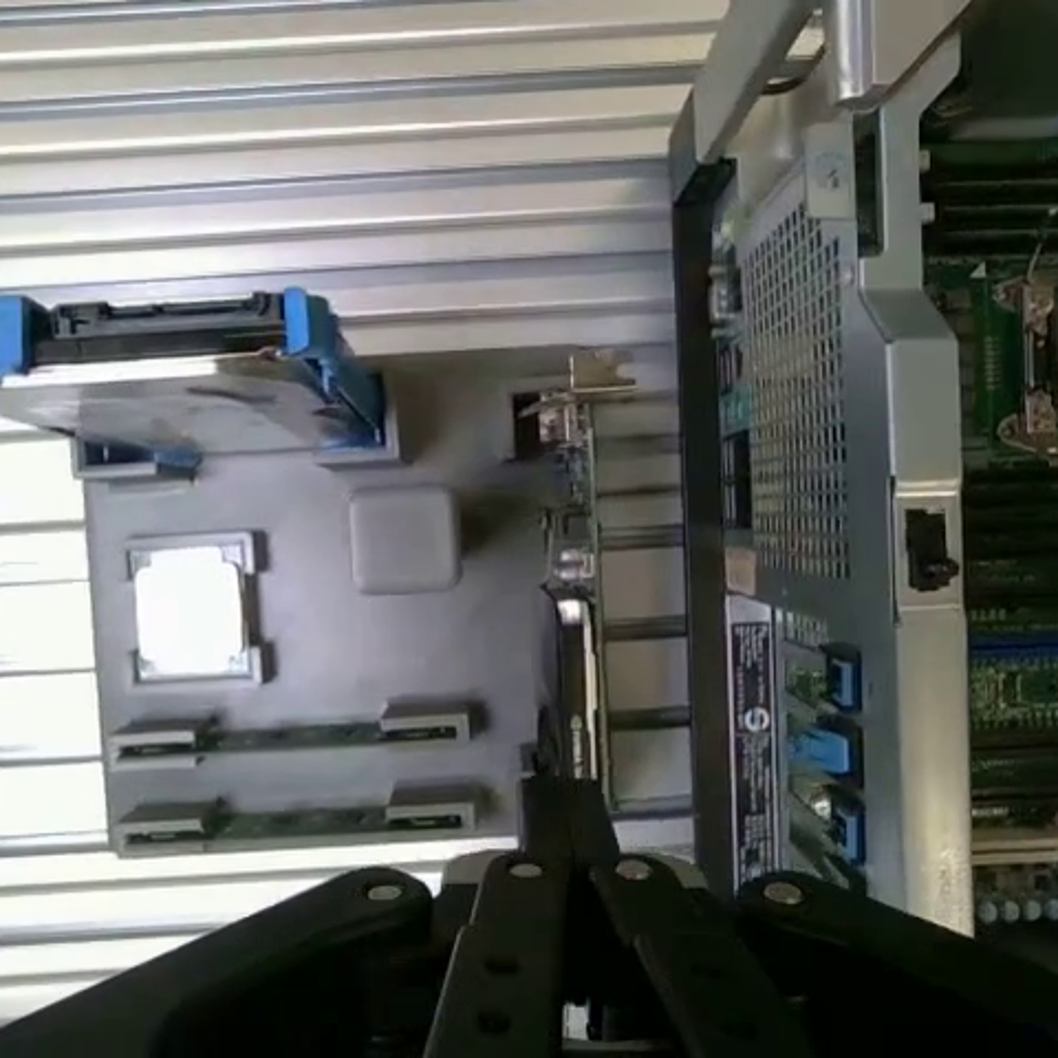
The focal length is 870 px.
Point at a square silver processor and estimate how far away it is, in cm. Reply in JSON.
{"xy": [195, 583], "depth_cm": 35.5}
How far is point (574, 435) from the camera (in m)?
0.293
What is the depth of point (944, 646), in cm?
20.5
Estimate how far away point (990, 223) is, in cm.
35.1
